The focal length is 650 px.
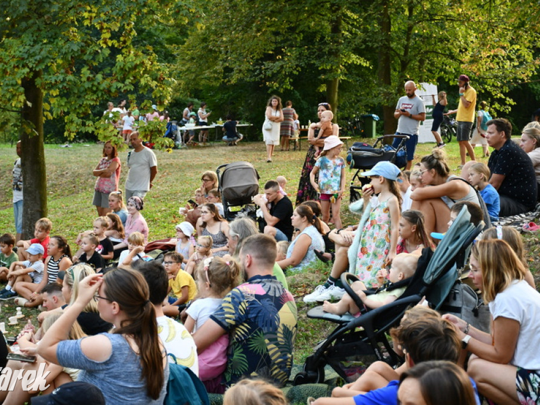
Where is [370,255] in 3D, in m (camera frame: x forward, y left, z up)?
(6.55, -1.01, -0.53)

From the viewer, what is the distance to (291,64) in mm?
20093

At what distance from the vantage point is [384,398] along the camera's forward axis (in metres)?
3.34

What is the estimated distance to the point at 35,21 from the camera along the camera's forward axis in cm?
998

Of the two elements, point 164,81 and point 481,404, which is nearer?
point 481,404

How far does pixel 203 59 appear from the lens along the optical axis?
24772 mm

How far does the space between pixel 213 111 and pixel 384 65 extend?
44.0ft

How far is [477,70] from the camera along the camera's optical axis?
18.1m

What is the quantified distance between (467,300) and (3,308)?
21.5 ft

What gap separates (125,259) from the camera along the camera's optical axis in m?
8.02

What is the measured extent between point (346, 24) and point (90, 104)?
12.5 m

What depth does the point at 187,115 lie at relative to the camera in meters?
27.8

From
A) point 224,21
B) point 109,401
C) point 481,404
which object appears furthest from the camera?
point 224,21

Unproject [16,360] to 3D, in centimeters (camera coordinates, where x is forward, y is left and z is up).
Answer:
(465, 181, -113)

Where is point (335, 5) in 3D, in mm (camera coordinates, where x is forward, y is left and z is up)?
(19052, -1900, 5747)

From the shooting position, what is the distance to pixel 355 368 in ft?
16.0

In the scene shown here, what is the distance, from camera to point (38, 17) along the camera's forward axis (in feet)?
33.6

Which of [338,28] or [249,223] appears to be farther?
[338,28]

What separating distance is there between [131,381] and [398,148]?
8.03m

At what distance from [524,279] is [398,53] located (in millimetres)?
16584

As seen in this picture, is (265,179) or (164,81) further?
(265,179)

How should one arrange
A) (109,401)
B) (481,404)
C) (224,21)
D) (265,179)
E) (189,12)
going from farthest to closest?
(224,21), (265,179), (189,12), (481,404), (109,401)

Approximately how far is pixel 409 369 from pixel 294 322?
1.89 meters
